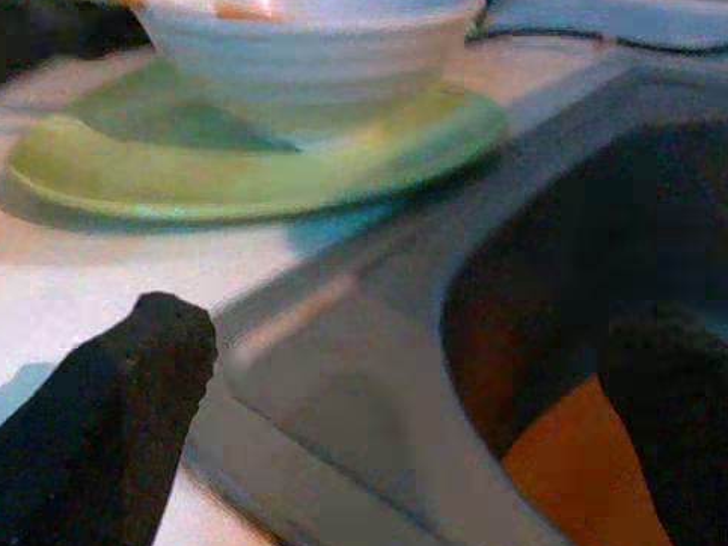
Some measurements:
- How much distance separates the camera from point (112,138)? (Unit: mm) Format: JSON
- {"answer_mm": 303}
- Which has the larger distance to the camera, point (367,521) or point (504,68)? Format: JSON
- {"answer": "point (504,68)"}
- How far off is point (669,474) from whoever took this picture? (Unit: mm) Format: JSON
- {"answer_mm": 83}
